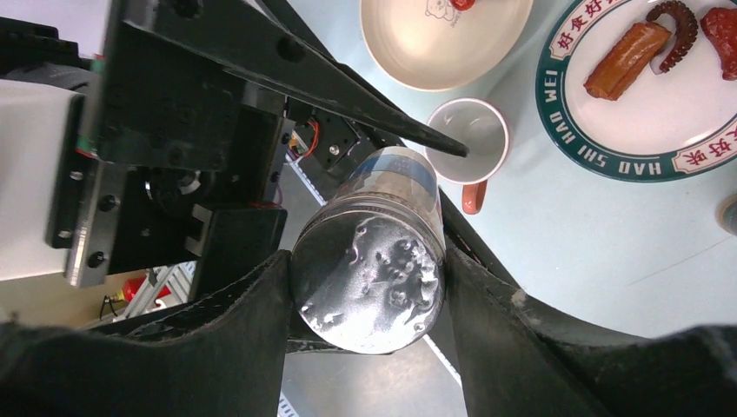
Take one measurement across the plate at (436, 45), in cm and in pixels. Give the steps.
Real size ≈ 17.0 cm
Edges: (367, 45), (512, 45)
Apparent size = 512 − 367 = 145 px
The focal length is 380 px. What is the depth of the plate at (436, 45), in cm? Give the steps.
Distance from the camera = focal length × real size ÷ apparent size = 380 × 17.0 ÷ 145 = 44.6 cm
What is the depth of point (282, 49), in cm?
12.4
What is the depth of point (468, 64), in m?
0.43
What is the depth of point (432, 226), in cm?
13.4
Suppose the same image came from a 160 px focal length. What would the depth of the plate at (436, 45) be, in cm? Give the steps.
Distance from the camera = focal length × real size ÷ apparent size = 160 × 17.0 ÷ 145 = 18.8 cm
